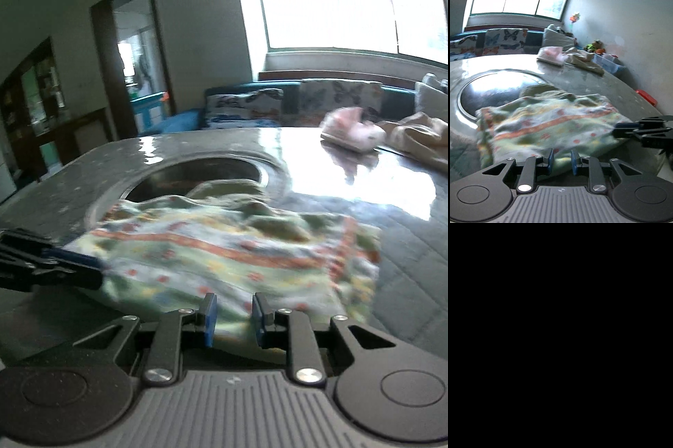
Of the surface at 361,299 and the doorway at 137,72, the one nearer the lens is the surface at 361,299.
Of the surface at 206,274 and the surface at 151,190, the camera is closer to the surface at 206,274.
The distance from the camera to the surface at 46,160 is 341 centimeters.
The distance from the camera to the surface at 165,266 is 21 centimeters.
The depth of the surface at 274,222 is 24 centimeters.
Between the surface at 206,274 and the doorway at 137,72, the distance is 444 centimeters.
